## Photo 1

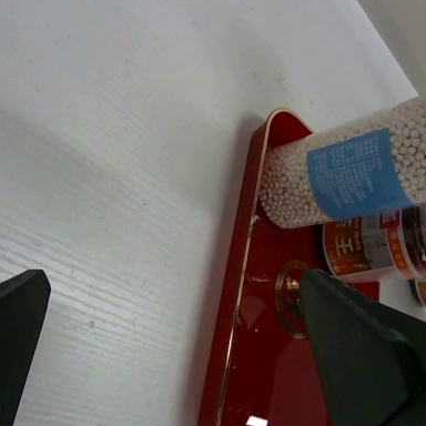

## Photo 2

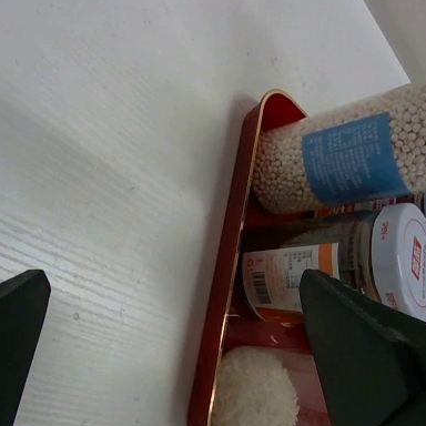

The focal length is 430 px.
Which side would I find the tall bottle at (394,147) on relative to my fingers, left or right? Right
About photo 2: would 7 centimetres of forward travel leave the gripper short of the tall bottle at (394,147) Yes
